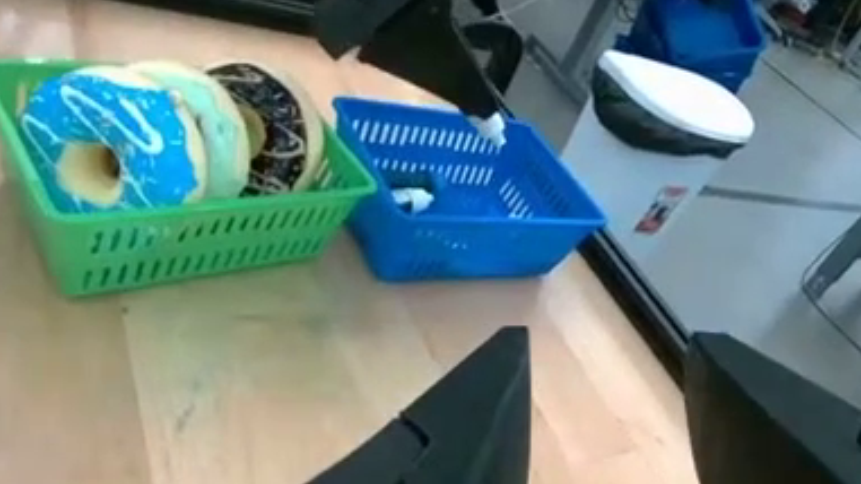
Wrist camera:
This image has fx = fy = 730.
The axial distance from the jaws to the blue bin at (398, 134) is 36cm.
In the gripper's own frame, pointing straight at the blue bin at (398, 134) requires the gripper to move down.
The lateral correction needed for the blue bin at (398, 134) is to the left.
